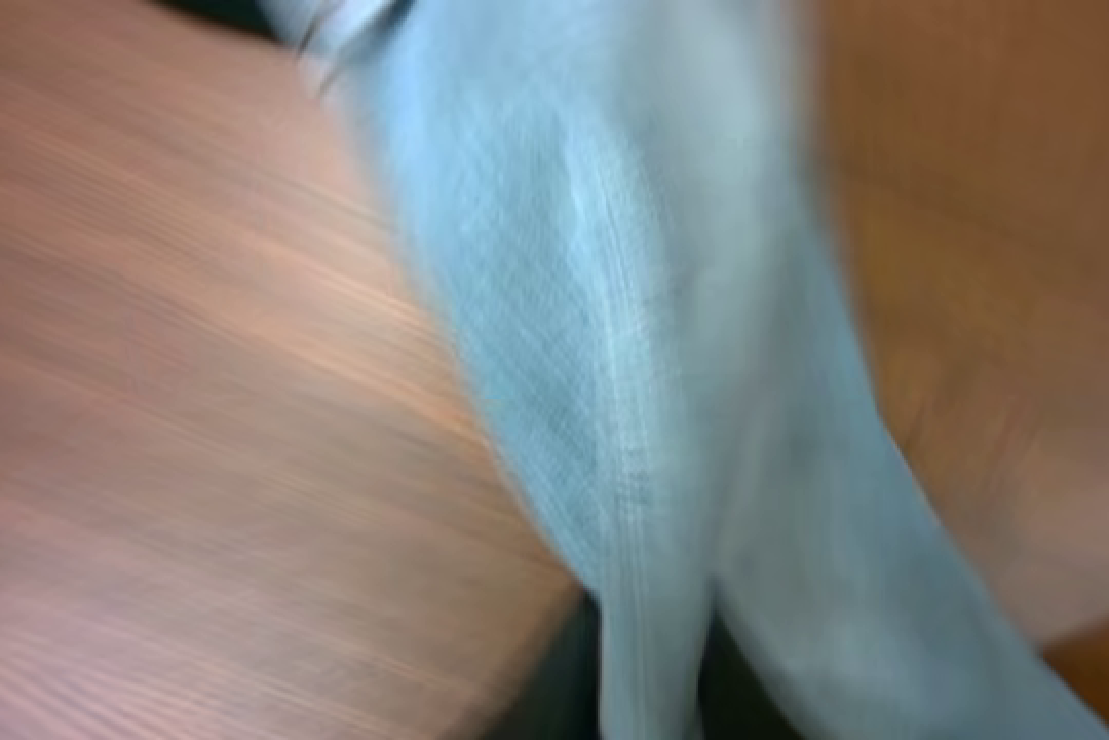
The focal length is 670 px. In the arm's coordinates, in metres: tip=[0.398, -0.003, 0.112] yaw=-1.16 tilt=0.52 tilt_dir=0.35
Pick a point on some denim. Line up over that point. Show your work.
Denim: pixel (649, 412)
Going straight down, the gripper lands at: (633, 500)
Gap right in the image ≈ 0.006 m
Gap up in the image ≈ 0.028 m
Image right, in the arm's axes = (cos(yaw), sin(yaw)) = (cos(-1.16), sin(-1.16)) = (0.399, -0.917)
Image up, in the arm's axes = (-sin(yaw), cos(yaw)) = (0.917, 0.399)
Move = gap right × image right + gap up × image up = 0.006 × (0.399, -0.917) + 0.028 × (0.917, 0.399) = (0.028, 0.006) m
New position = tip + move = (0.398, -0.003) + (0.028, 0.006) = (0.426, 0.003) m
Length of the move = √(0.028² + 0.006²) = 0.029 m
Lined up before moving (within 0.02 m)? 0.029 ≥ 0.02, so no
